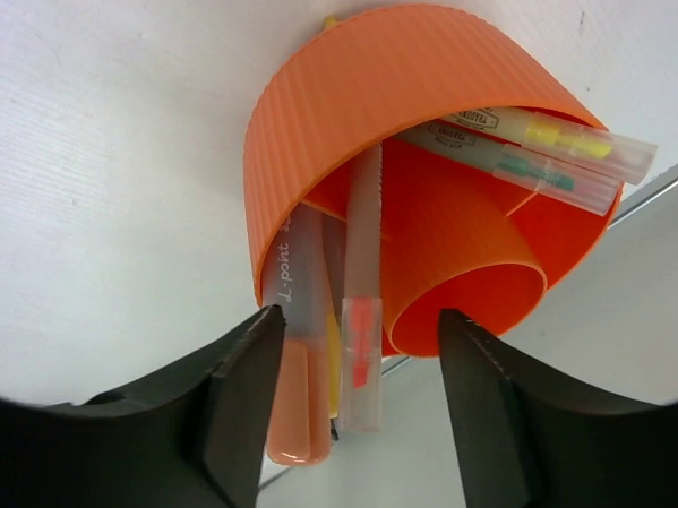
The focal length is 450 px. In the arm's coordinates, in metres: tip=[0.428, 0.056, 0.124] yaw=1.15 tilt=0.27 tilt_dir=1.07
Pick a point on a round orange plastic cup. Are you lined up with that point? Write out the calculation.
Round orange plastic cup: at (479, 246)
Spot straight below the gripper: (358, 312)
Gap right in the picture: about 0.042 m
Gap up in the picture: about 0.018 m
Picture right, in the arm's axes = (cos(yaw), sin(yaw)) = (cos(1.15), sin(1.15)) = (0.408, 0.913)
Picture up, in the arm's axes = (-sin(yaw), cos(yaw)) = (-0.913, 0.408)
Move = gap right * picture right + gap up * picture up = 0.042 * (0.408, 0.913) + 0.018 * (-0.913, 0.408) = (0.001, 0.046) m
Goal = tip + move = (0.428, 0.056) + (0.001, 0.046) = (0.429, 0.102) m
Distance to move = sqrt(0.001^2 + 0.046^2) = 0.046 m
Lined up (within 0.02 m)? 0.046 >= 0.02, so no
